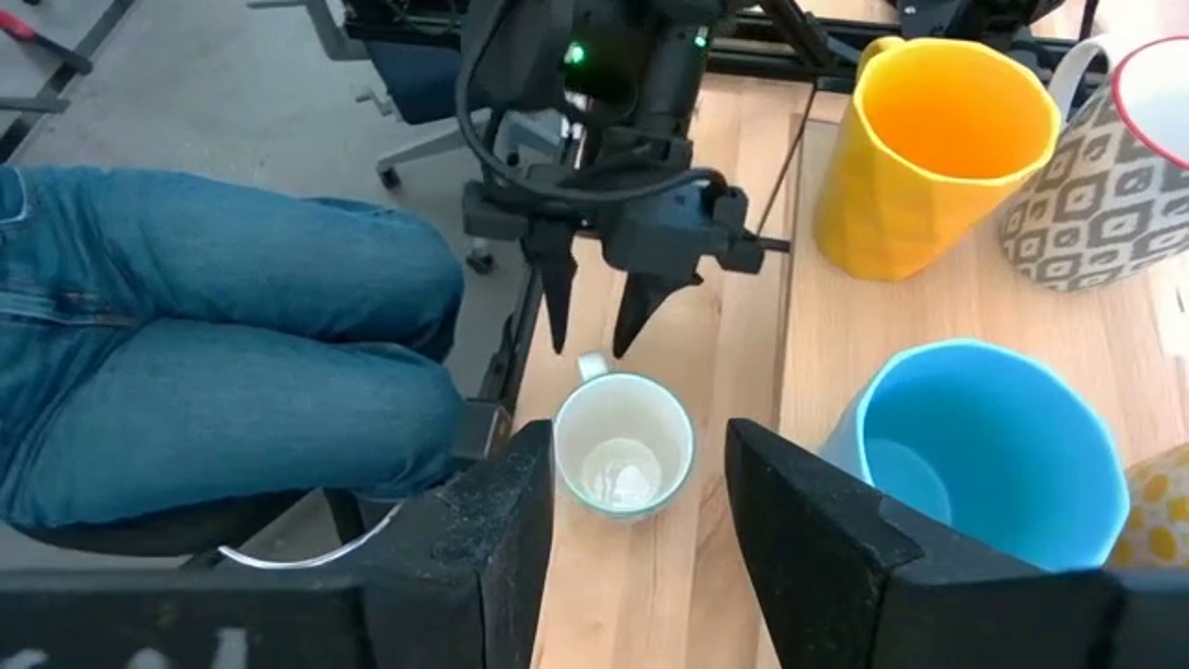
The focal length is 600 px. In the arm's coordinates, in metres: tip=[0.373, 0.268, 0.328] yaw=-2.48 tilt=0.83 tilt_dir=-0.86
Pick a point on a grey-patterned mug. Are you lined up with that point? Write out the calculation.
Grey-patterned mug: pixel (1097, 220)
Where the gripper would land, going straight down: (633, 588)
Offset right in the picture: about 0.214 m
Offset up in the picture: about 0.138 m
Picture right, in the arm's axes = (cos(yaw), sin(yaw)) = (cos(-2.48), sin(-2.48)) = (-0.789, -0.614)
Picture up, in the arm's axes = (-sin(yaw), cos(yaw)) = (0.614, -0.789)
Move = offset right * picture right + offset up * picture up = 0.214 * (-0.789, -0.614) + 0.138 * (0.614, -0.789) = (-0.084, -0.240) m
New position = tip + move = (0.373, 0.268) + (-0.084, -0.240) = (0.289, 0.028) m
Distance to move = sqrt((-0.084)^2 + (-0.240)^2) = 0.254 m
Lined up (within 0.02 m)? 0.254 >= 0.02, so no
